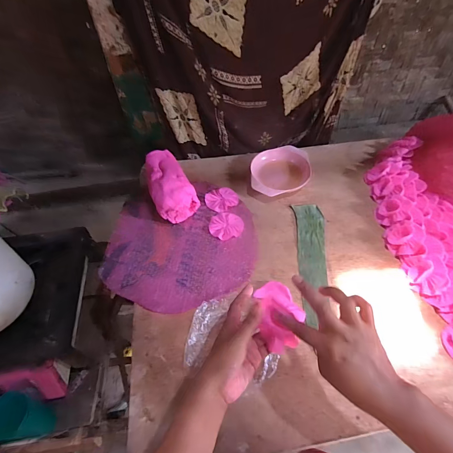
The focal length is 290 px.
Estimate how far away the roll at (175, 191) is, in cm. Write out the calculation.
Endpoints: (151, 151), (185, 220)
True size ≈ 17.8 cm
Size in the image = sqrt((185 - 151)^2 + (220 - 151)^2) = 77 px
Distance from the camera = focal length * true size / size in the image = 290 * 17.8 / 77 = 67.0 cm
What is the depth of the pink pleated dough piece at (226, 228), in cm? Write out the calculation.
Endpoints: (208, 226), (244, 226)
True size ≈ 8.0 cm
Size in the image = 244 - 208 = 36 px
Distance from the camera = focal length * true size / size in the image = 290 * 8.0 / 36 = 64.4 cm
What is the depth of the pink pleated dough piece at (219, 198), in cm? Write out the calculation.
Endpoints: (204, 199), (239, 199)
True size ≈ 8.4 cm
Size in the image = 239 - 204 = 35 px
Distance from the camera = focal length * true size / size in the image = 290 * 8.4 / 35 = 69.6 cm
